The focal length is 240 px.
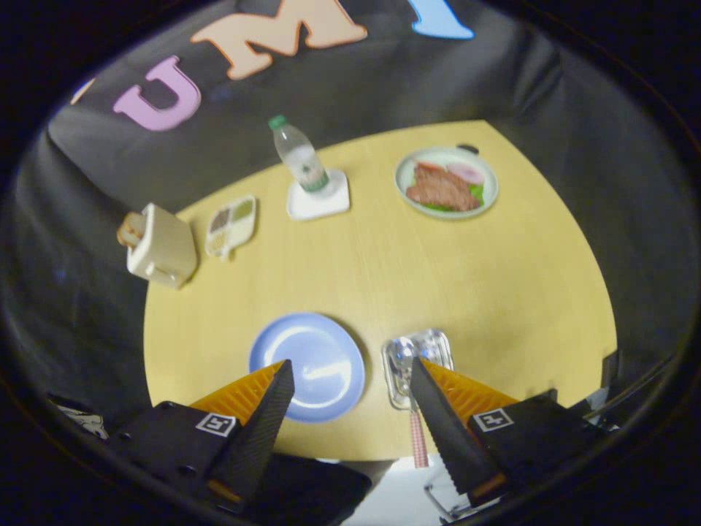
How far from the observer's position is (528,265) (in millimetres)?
319

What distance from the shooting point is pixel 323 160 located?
23.69 inches

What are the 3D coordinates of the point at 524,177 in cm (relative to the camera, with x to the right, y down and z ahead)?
(38.8, -22.8, 40.0)

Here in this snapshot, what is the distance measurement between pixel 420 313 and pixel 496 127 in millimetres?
736

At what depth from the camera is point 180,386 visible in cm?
39.0

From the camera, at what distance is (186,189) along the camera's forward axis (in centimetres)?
73.2

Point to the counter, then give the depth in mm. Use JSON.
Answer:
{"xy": [466, 292], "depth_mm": 333}

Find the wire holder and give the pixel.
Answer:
(426, 347)

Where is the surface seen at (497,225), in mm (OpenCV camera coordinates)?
(265, -81, 371)

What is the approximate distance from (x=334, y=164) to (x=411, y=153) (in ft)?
0.677

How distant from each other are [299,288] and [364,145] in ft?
1.547

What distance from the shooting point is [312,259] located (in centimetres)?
44.6

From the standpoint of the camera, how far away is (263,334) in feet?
1.210

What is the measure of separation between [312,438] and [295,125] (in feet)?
2.809

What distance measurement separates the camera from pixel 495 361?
0.266 m

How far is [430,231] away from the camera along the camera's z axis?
0.403 metres

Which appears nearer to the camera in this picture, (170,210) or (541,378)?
(541,378)

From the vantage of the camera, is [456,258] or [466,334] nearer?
[466,334]

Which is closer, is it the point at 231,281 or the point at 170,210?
the point at 231,281

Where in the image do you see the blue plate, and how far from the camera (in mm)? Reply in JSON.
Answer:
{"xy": [313, 358], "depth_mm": 346}
